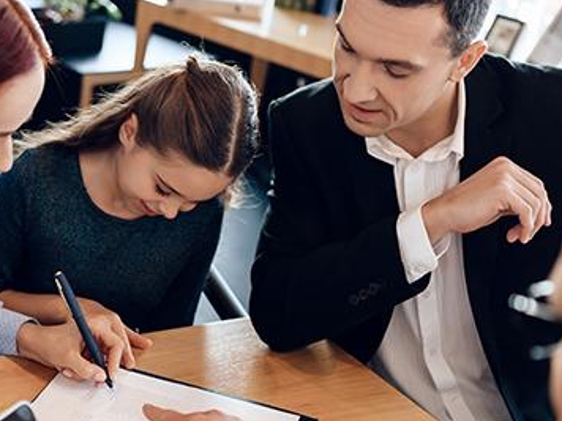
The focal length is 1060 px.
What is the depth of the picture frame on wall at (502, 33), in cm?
295.1
